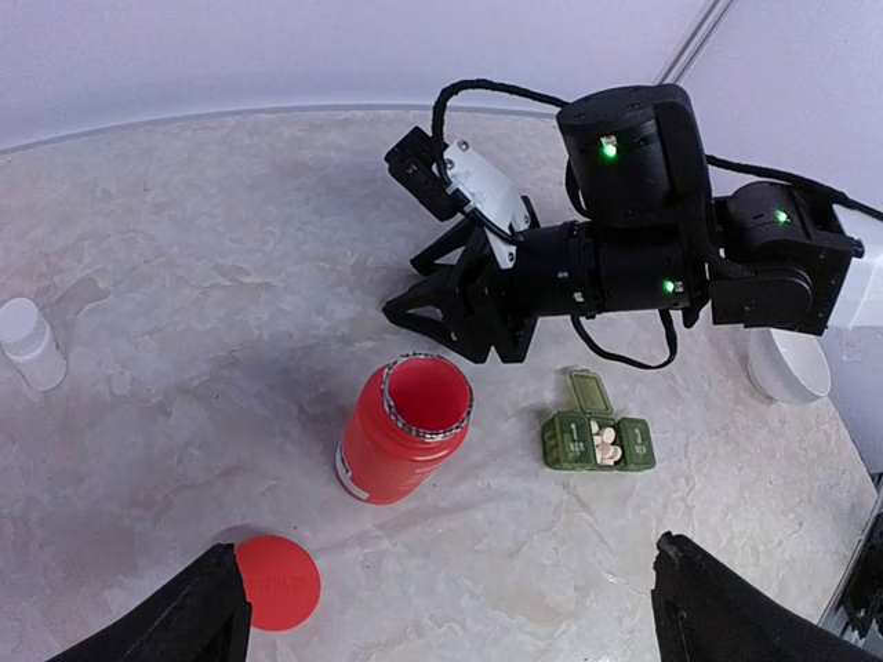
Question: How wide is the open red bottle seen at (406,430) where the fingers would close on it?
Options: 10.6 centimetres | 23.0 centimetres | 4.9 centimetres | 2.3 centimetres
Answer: 4.9 centimetres

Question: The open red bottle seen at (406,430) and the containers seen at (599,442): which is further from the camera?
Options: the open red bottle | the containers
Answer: the containers

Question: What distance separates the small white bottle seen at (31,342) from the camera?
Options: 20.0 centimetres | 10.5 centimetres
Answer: 20.0 centimetres

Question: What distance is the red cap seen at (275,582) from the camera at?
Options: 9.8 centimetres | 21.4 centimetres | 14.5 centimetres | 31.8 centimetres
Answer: 21.4 centimetres

